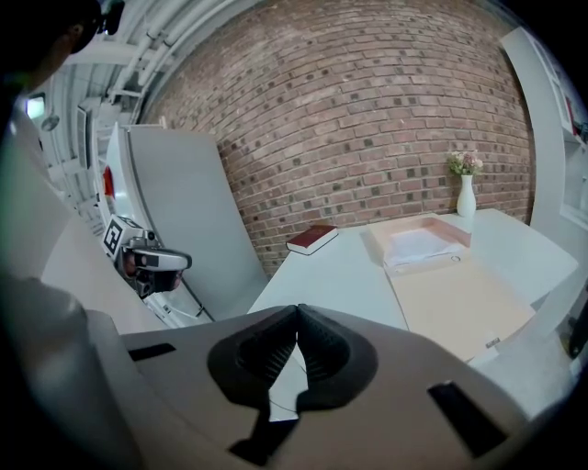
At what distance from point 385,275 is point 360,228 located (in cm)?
40.3

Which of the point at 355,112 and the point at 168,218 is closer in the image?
the point at 168,218

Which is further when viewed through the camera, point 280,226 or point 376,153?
point 280,226

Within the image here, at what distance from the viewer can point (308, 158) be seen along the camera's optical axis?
687 mm

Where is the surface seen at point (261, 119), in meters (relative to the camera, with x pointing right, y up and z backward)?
(-0.204, 0.684, -0.654)

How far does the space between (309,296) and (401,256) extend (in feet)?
1.105

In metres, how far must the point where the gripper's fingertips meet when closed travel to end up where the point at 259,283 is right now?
0.951

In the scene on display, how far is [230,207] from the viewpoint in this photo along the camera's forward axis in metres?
0.813

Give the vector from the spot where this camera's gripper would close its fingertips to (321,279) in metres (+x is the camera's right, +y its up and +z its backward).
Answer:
(0.089, -0.089, -0.344)

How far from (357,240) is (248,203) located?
0.728m

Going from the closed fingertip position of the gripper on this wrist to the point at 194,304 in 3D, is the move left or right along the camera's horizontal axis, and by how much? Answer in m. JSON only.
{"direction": "left", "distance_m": 0.452}

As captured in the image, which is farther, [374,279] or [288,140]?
[288,140]

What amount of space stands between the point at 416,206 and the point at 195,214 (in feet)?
3.776

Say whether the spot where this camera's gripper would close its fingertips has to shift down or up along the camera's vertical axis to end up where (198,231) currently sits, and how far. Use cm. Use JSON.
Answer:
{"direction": "up", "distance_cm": 8.0}

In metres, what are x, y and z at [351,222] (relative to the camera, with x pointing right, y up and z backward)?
(0.315, 0.084, -0.767)

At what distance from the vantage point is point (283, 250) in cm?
99.5

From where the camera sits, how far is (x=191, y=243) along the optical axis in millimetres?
555

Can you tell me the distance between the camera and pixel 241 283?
0.807 m

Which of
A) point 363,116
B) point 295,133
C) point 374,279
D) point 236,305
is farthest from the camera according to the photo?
point 236,305

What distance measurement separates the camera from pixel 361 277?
398 millimetres

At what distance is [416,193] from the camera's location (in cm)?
58.5

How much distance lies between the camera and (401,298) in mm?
275

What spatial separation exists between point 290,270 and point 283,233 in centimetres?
42.2

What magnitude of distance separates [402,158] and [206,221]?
3.460 feet

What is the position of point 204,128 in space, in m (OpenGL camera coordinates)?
(-0.680, 0.808, -0.758)

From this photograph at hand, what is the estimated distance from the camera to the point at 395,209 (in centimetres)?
65.9

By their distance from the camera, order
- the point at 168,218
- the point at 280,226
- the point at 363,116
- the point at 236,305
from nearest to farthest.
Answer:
the point at 168,218, the point at 363,116, the point at 236,305, the point at 280,226
